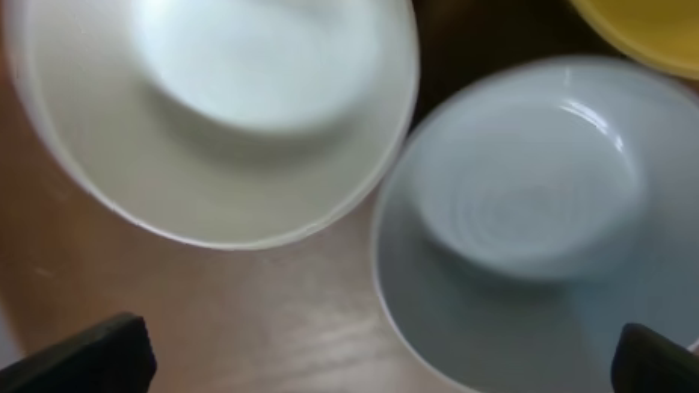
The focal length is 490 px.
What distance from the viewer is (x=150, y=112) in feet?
0.63

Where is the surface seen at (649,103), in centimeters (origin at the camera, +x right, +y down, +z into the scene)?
(9.6, -3.0, 15.0)

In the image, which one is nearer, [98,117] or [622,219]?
[98,117]

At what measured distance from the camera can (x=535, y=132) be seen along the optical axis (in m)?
0.19

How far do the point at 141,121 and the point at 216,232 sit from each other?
55 mm

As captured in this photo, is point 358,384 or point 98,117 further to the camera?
point 358,384

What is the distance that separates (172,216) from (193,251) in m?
0.05

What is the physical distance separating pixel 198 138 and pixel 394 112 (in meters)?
0.08

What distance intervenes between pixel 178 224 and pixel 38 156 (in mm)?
87

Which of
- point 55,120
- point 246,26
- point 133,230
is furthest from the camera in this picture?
point 133,230

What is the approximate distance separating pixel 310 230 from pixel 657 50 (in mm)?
121

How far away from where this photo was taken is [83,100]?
6.70 inches

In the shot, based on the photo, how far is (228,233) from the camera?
17.0 cm

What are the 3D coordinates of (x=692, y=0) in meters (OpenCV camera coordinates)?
(0.124, -0.071, 0.167)

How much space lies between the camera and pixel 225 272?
0.22 meters

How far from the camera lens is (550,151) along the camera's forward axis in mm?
190

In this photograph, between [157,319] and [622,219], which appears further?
[157,319]

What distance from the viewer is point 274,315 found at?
225 mm

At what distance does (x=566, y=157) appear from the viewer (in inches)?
7.49

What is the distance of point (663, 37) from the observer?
6.22 inches

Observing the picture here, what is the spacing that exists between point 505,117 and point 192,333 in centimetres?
16.8

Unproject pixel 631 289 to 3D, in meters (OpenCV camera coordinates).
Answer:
(0.112, 0.037, 0.188)

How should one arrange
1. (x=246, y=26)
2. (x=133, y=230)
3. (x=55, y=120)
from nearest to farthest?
1. (x=55, y=120)
2. (x=246, y=26)
3. (x=133, y=230)
